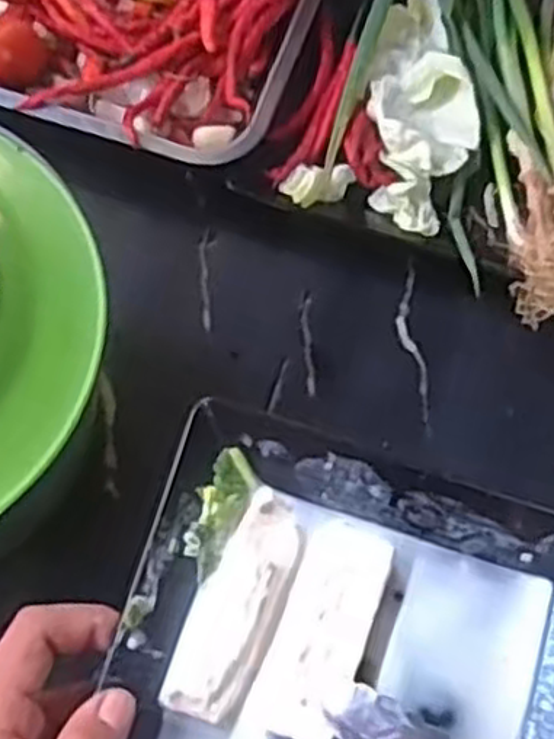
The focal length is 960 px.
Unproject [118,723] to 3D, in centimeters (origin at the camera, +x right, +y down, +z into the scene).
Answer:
(-6.1, 13.6, 36.5)

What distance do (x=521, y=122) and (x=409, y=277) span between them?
11.9 centimetres

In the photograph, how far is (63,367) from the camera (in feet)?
1.357

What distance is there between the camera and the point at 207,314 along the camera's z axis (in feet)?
1.918

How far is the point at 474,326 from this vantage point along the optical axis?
0.588m

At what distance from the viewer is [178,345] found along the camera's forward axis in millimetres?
574

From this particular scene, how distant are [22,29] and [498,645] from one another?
47.3cm

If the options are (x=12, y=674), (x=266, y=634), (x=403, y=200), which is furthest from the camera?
(x=403, y=200)

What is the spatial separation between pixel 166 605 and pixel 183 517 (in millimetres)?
37

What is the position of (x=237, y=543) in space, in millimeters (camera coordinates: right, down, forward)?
(-17, 74, 405)

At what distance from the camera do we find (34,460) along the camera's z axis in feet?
1.320

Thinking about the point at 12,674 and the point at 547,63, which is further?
the point at 547,63

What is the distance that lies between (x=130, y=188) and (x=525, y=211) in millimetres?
242

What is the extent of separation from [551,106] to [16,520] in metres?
0.410

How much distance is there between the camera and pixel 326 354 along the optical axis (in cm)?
58.5

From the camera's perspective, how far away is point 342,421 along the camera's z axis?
22.50 inches

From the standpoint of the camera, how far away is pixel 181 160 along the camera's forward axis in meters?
0.600

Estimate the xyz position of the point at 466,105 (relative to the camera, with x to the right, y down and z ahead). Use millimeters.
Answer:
(120, -169, 621)

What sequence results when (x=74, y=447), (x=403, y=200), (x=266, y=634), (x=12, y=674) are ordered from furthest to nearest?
1. (x=403, y=200)
2. (x=74, y=447)
3. (x=266, y=634)
4. (x=12, y=674)

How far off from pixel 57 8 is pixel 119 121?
0.094 m

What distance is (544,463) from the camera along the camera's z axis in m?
0.558

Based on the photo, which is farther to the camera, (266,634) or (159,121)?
(159,121)
